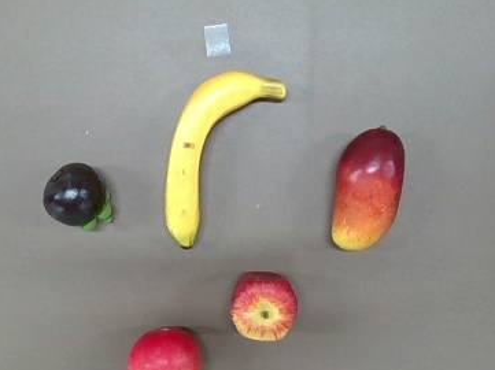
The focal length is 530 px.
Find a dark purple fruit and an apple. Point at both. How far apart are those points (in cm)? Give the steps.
Dark purple fruit: pixel (74, 195), depth ≈ 50.5 cm
Apple: pixel (263, 304), depth ≈ 51.3 cm
Offset in the image plane ≈ 20.9 cm
Depth offset = 51.3 − 50.5 = 0.8 cm
Distance = √(offset in the image plane² + depth offset²) = √(20.9² + 0.8²) = 20.9 cm
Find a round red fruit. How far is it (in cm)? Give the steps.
Pixel: (163, 366)
Edges: (128, 368), (202, 368)
Span in pixels = 202 − 128 = 74 px
Real span ≈ 7.4 cm
Distance from the camera = focal length × real span / span in pixels = 530 × 7.4 / 74 = 53.0 cm
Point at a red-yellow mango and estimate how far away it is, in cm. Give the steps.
Pixel: (366, 189)
Edges: (361, 249), (375, 129)
Span in pixels = √((375 − 361)² + (249 − 129)²) = 121 px
Real span ≈ 11.5 cm
Distance from the camera = focal length × real span / span in pixels = 530 × 11.5 / 121 = 50.4 cm
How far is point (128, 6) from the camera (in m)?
0.53
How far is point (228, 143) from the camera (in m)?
0.55
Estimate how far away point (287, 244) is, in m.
0.56
